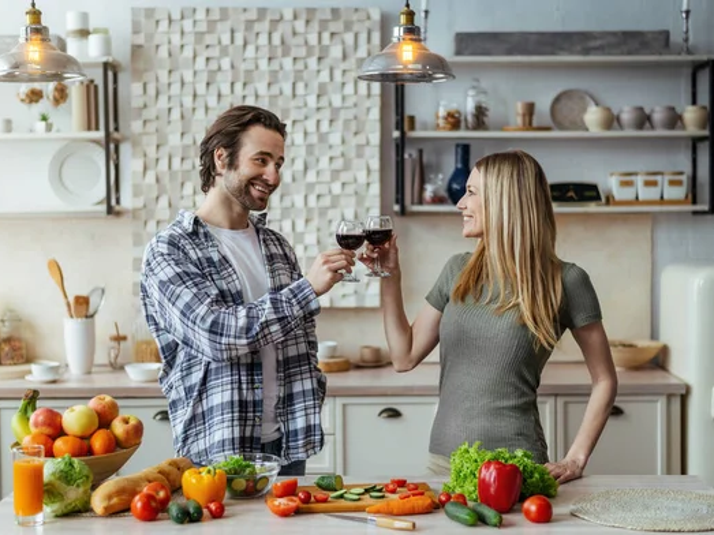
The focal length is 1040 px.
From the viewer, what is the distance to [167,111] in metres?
4.55

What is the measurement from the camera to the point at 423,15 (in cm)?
452

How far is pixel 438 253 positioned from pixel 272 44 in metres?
1.18

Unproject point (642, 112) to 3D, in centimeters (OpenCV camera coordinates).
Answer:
(120, -65, 441)

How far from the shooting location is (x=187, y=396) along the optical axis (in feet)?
8.68

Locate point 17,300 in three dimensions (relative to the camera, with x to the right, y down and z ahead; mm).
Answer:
(-1514, 149, 4634)

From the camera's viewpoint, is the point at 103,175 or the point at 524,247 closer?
the point at 524,247

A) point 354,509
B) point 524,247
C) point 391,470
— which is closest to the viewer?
point 354,509

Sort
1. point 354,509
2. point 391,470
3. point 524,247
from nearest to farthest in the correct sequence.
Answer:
1. point 354,509
2. point 524,247
3. point 391,470

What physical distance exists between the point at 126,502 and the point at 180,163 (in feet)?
8.38

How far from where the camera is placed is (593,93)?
4.62m

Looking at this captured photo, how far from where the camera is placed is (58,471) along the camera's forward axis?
2178mm

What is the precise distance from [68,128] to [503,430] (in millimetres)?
2750

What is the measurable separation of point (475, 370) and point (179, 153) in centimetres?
230

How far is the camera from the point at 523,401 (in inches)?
105

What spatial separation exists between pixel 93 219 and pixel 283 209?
0.85 m

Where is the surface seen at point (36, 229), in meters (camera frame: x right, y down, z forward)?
(-1.43, -0.17, 4.63)

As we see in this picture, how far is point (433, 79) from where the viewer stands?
286 cm

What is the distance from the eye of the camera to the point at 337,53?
455 centimetres

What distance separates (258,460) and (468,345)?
0.64 m

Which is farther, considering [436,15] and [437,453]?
[436,15]

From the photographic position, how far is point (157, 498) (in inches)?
86.6

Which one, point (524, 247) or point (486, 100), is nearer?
point (524, 247)
